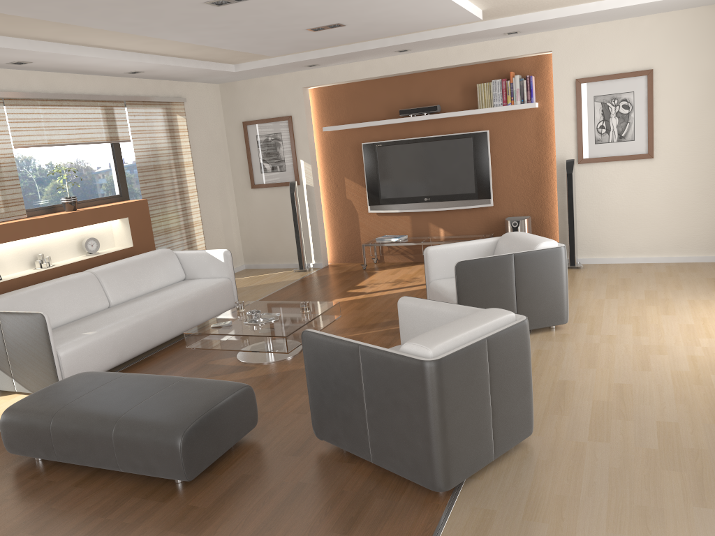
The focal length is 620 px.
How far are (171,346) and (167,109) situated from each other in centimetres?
319

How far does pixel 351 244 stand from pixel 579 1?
13.1 feet

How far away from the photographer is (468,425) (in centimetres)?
275

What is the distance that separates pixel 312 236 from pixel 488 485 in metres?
5.67

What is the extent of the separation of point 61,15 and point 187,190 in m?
3.87

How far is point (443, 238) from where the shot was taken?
7455mm

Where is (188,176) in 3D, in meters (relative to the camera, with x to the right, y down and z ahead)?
(-2.07, -1.13, 7.59)

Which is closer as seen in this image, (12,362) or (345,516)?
(345,516)

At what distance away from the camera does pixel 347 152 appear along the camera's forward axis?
7.98m

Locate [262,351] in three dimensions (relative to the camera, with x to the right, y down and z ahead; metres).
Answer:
(-0.68, 0.60, 4.45)

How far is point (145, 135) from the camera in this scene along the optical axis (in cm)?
692

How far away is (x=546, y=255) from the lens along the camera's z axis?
4.62m

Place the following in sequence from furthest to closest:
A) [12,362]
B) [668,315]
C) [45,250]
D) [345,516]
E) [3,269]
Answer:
1. [45,250]
2. [3,269]
3. [668,315]
4. [12,362]
5. [345,516]

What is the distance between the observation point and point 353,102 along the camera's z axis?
7.79 m

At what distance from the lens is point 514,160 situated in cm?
718

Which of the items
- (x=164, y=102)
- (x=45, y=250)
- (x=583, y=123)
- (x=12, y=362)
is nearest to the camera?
(x=12, y=362)

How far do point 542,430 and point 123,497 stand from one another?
214cm

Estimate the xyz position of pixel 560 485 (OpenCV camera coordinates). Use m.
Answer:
(0.90, 0.97, 2.75)

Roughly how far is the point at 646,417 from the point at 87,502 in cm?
288

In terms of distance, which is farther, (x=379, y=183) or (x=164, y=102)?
(x=379, y=183)

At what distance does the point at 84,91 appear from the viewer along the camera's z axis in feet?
20.2

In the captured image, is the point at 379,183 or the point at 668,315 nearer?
the point at 668,315

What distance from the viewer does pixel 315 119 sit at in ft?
26.4
